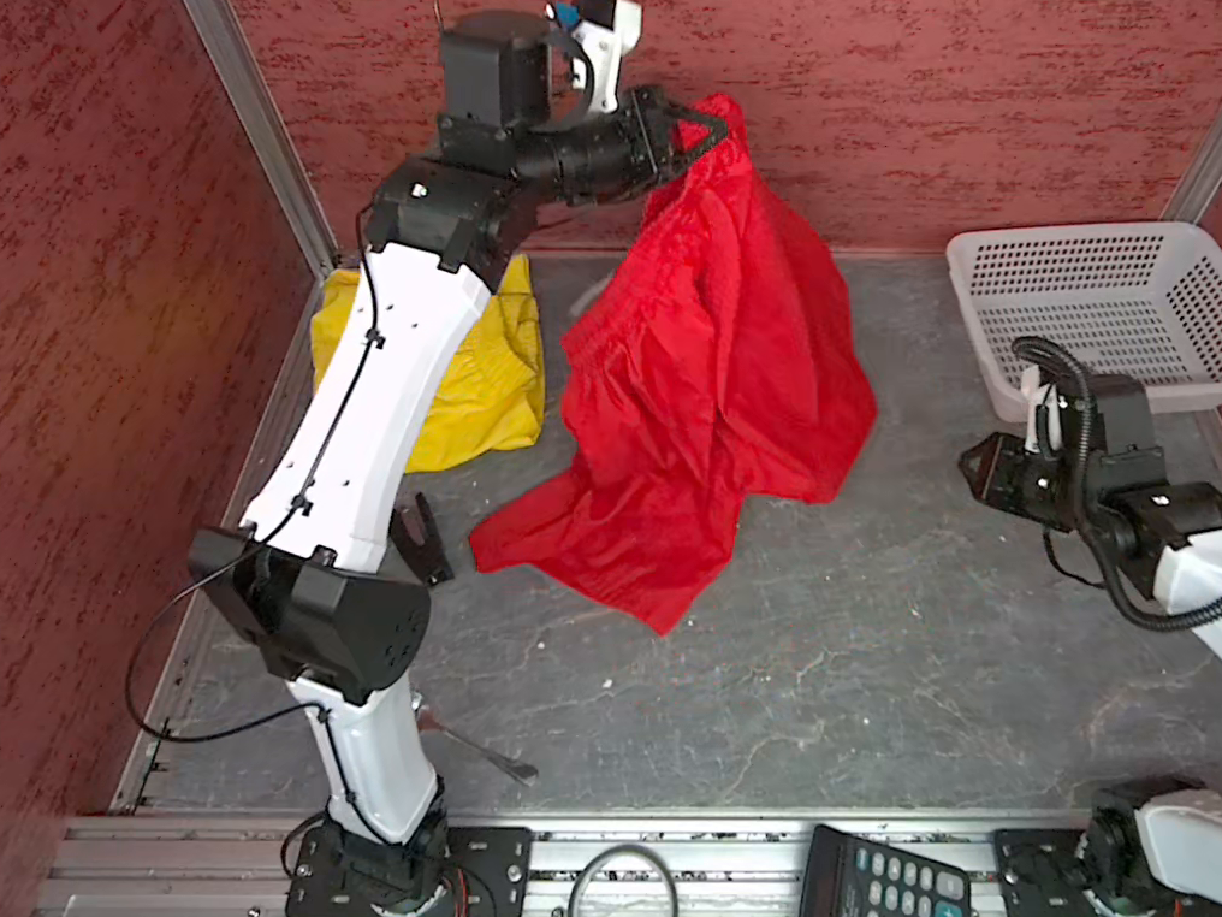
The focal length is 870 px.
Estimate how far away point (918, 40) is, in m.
1.001
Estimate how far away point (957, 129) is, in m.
1.111
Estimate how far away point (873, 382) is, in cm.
110.4
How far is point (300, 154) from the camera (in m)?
1.141
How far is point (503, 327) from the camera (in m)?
1.093
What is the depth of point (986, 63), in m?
1.036
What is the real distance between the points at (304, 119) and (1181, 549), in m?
1.067
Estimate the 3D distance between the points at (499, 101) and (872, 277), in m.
0.802
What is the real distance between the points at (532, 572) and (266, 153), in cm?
63.5
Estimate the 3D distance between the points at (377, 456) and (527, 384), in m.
0.594
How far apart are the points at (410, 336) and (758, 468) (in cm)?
48.1
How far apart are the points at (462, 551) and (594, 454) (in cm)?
22.2
